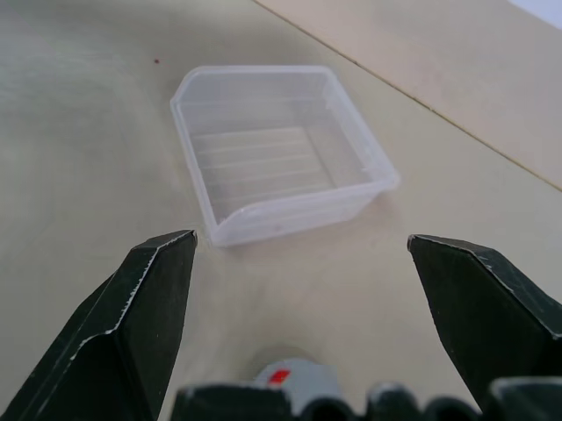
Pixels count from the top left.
In camera coordinates, pixel (171, 138) has a depth of 22.1 centimetres.
From pixel (318, 286) to the box located at (281, 149) it is 10.2 centimetres.
The distance of pixel (171, 138) from pixel (248, 242) is about 8.6 centimetres.
The distance from the camera to the box located at (281, 149) is 24.4 centimetres.
Pixel (246, 318) is at a depth of 17.3 centimetres.
The distance between the camera and pixel (318, 286) comes out to 19.2 centimetres.
Pixel (248, 242) appears at a camera distance of 19.6 centimetres.
